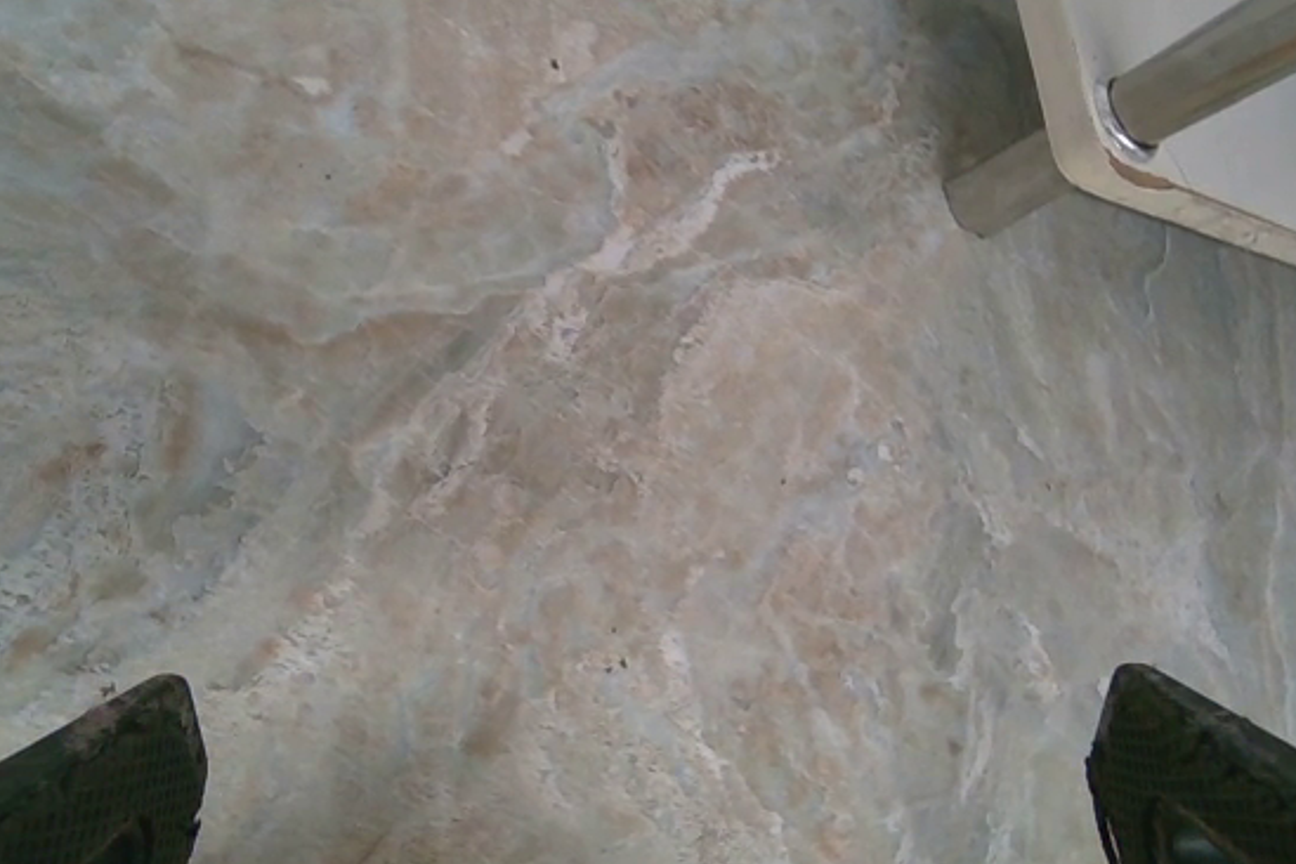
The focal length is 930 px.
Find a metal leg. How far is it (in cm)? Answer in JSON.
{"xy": [1018, 180], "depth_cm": 32.4}
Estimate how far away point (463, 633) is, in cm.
20.4
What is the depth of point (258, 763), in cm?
17.6
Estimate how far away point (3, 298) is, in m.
0.177
